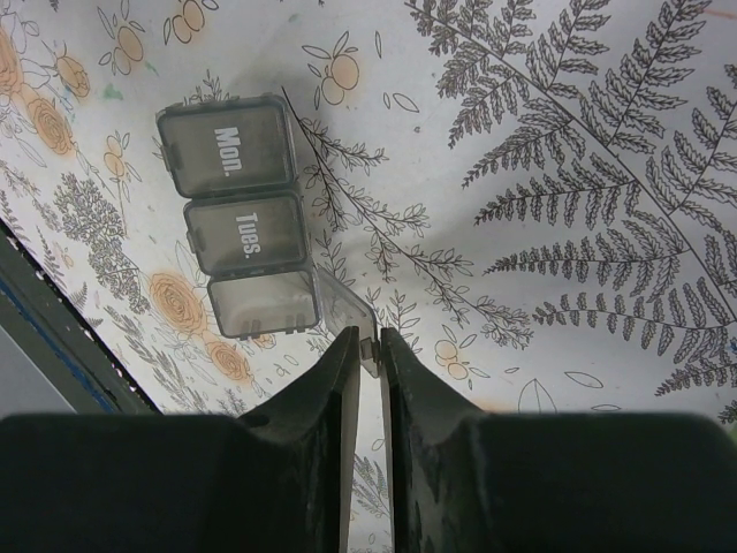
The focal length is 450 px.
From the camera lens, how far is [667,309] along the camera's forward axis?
0.131 meters

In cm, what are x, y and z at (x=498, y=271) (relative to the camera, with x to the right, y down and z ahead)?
(4.1, -0.3, 15.0)

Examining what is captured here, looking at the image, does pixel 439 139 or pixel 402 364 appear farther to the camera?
pixel 439 139

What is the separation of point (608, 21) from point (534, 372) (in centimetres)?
11.0

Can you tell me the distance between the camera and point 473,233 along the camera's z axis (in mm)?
147

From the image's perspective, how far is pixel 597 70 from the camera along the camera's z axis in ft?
0.363

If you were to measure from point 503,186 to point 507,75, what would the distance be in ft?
0.101

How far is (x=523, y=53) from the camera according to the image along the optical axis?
11.6cm

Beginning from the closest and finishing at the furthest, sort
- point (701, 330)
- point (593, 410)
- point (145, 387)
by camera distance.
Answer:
point (701, 330), point (593, 410), point (145, 387)

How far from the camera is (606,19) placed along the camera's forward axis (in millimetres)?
105

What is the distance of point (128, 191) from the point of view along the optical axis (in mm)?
218

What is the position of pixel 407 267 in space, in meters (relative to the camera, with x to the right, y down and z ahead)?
(0.012, -0.005, 0.165)

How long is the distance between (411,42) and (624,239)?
8.2 cm

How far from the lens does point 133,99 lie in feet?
0.611

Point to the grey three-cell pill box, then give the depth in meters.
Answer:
(235, 219), 0.151 meters

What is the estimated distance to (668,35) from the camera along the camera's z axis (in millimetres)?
101

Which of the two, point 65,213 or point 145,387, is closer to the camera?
point 65,213

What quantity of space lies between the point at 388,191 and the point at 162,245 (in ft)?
0.437
